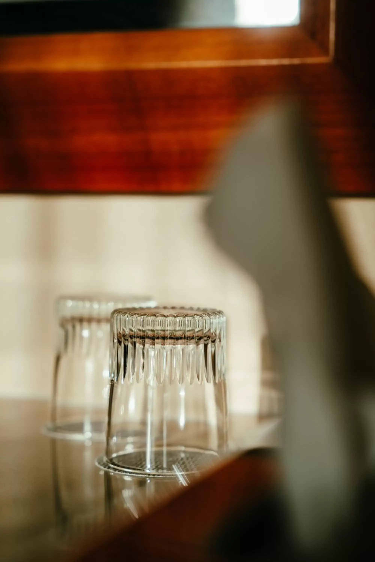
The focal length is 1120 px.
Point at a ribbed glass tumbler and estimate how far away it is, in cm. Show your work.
Position in the image: (166, 391)
Edge pixels: (157, 476), (174, 309)
Size in pixels = √((174 − 157)² + (476 − 309)²) = 168 px
True size ≈ 9.8 cm
Depth = focal length × true size ÷ size in pixels = 1120 × 9.8 ÷ 168 = 65.3 cm
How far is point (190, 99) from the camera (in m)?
0.771
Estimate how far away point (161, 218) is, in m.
0.809
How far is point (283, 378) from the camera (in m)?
0.775
